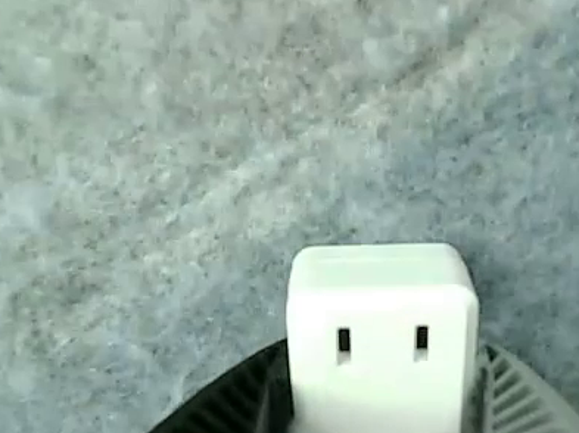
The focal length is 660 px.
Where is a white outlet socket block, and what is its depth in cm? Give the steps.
Pixel: (382, 301)
Endpoints: (292, 388), (470, 388)
Apparent size = 470 - 292 = 178 px
Physical size ≈ 3.0 cm
Depth = focal length * physical size / apparent size = 660 * 3.0 / 178 = 11.1 cm
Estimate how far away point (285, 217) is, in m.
0.122
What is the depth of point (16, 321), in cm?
13.3
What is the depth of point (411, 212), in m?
0.120
